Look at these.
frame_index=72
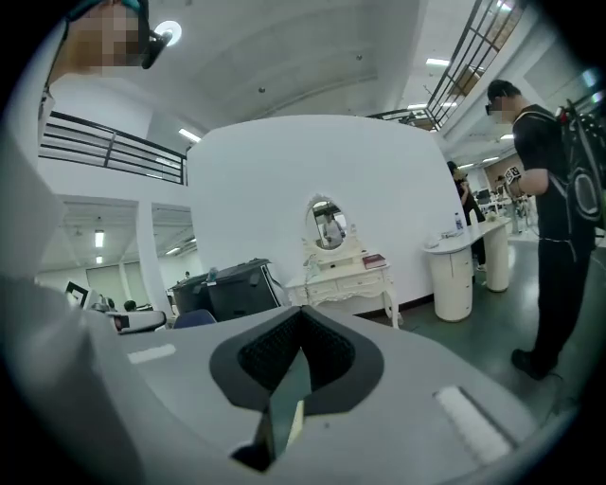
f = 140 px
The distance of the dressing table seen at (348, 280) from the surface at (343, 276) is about 5 centimeters.
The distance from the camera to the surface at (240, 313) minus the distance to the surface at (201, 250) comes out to -124 centimeters.
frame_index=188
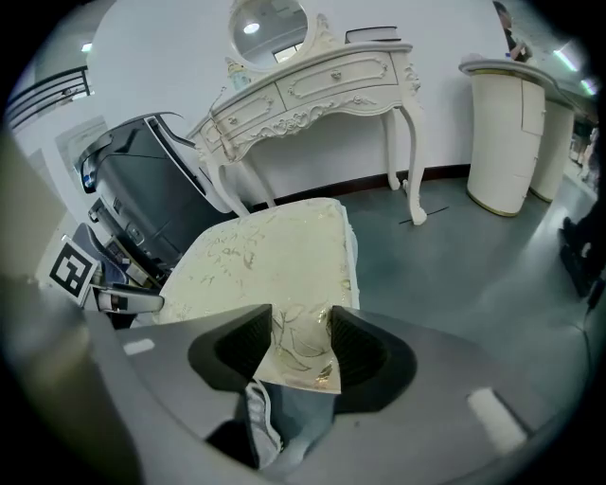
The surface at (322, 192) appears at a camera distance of 112 centimeters.
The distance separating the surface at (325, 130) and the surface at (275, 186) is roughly 59 centimeters.
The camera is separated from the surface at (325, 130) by 79 centimeters.
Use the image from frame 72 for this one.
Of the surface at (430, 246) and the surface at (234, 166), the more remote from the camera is the surface at (234, 166).
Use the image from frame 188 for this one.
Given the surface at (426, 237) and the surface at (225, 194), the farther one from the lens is the surface at (225, 194).
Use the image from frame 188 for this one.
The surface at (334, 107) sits 40 centimeters from the camera.
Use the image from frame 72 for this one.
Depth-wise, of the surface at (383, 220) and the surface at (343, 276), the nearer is the surface at (343, 276).
